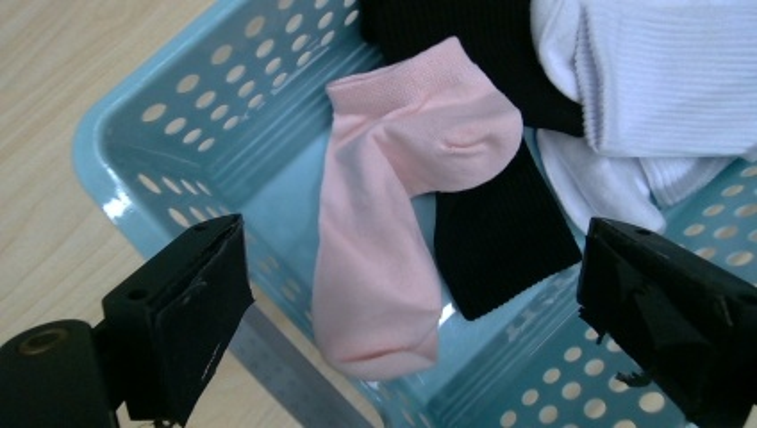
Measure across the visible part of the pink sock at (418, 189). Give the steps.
Physical span ≈ 13.8 cm
Edges: (405, 373), (428, 49)
Span in the image = √((428 - 405)² + (373 - 49)²) = 325 px
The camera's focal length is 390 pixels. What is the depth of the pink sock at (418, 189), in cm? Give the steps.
Distance from the camera = focal length × physical span / span in the image = 390 × 13.8 / 325 = 16.6 cm
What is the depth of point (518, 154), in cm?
20.5
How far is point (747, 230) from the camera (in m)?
0.17
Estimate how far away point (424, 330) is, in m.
0.17
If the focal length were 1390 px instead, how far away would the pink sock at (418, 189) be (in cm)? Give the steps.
Distance from the camera = focal length × physical span / span in the image = 1390 × 13.8 / 325 = 59.0 cm
